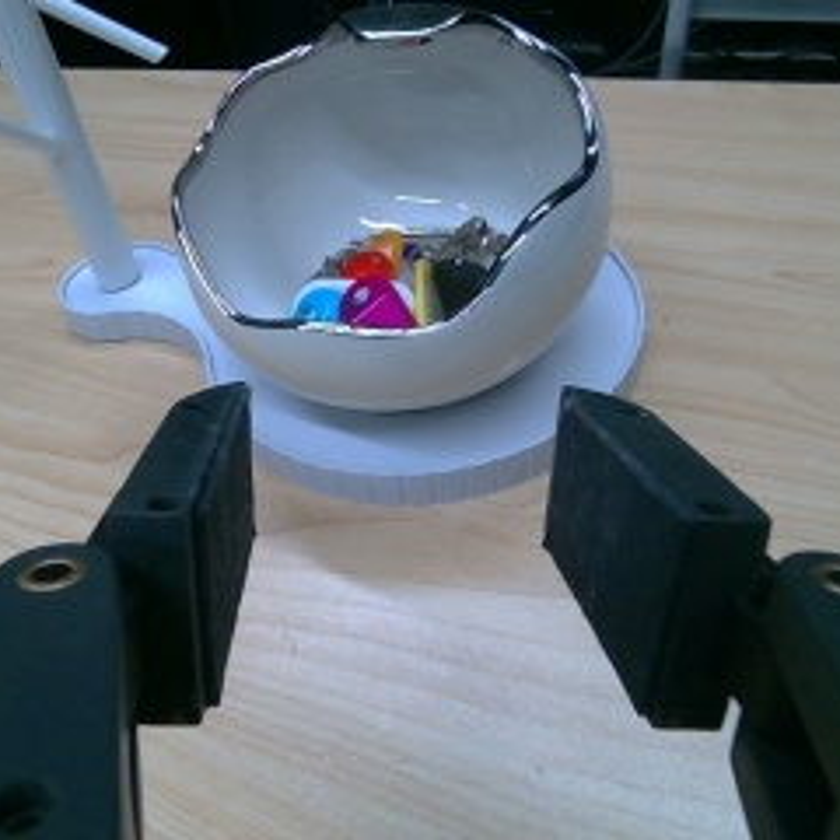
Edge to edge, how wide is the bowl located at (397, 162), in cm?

It's about 12.5 cm across.

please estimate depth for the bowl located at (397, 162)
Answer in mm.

Around 294 mm.

